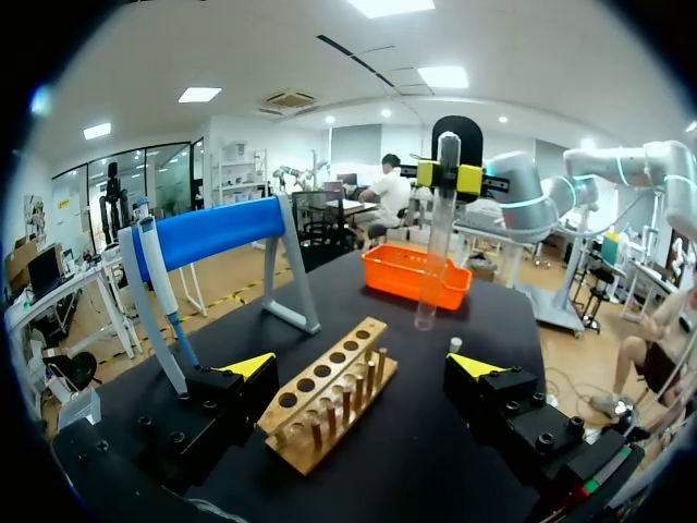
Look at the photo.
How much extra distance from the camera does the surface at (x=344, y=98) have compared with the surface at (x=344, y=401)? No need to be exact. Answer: 309 centimeters.
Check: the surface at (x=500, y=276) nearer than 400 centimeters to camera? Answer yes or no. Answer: Yes.
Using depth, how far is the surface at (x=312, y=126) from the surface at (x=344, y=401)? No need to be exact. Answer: 649 centimeters.
